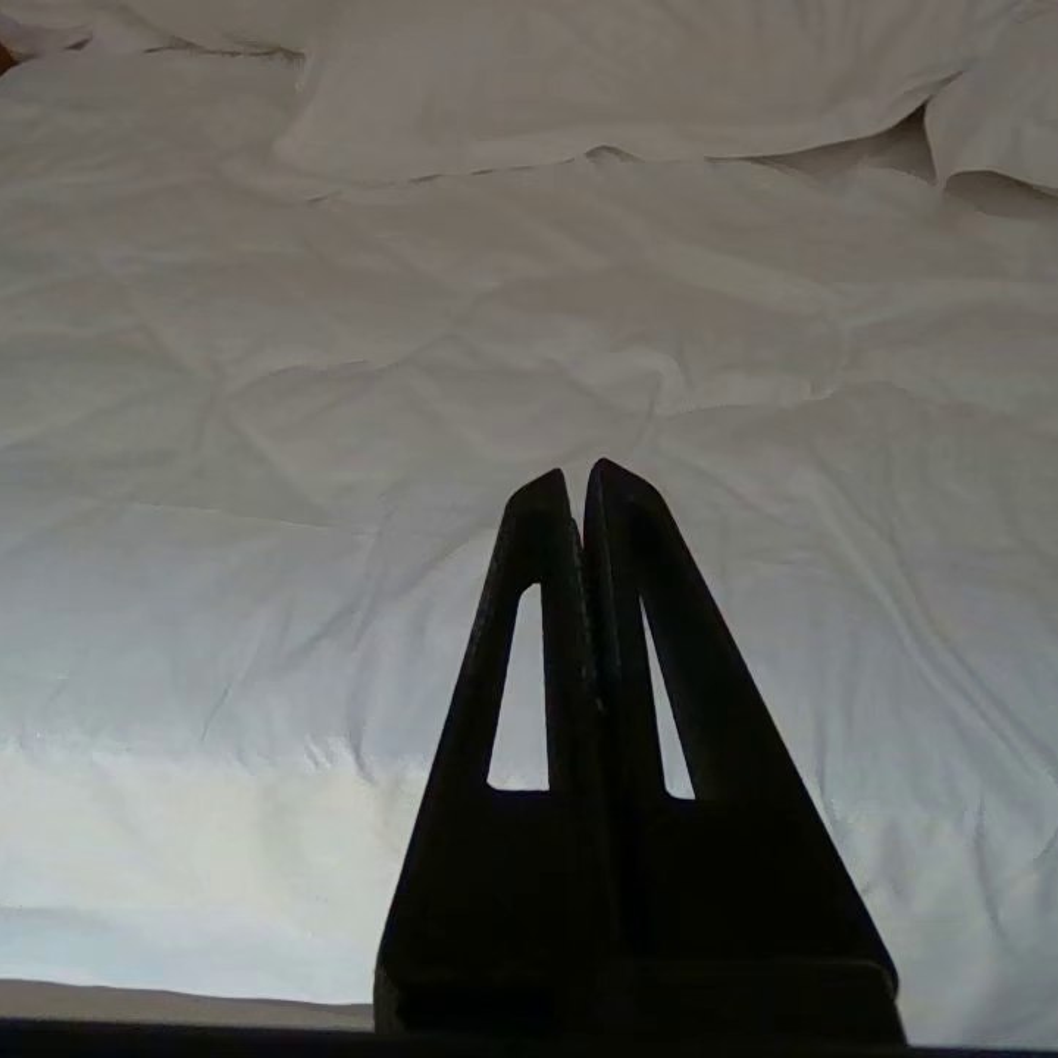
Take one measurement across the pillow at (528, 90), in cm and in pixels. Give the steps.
Physical size ~ 59.5 cm
Endpoints: (303, 90), (933, 90)
Apparent size = 933 - 303 = 630 px
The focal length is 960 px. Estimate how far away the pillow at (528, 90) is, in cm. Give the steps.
Distance = focal length * physical size / apparent size = 960 * 59.5 / 630 = 90.7 cm
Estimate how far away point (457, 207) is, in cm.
87.1
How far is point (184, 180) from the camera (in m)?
0.925
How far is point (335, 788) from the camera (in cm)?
48.9
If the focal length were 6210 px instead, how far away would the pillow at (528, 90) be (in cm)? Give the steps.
Distance = focal length * physical size / apparent size = 6210 * 59.5 / 630 = 586.5 cm
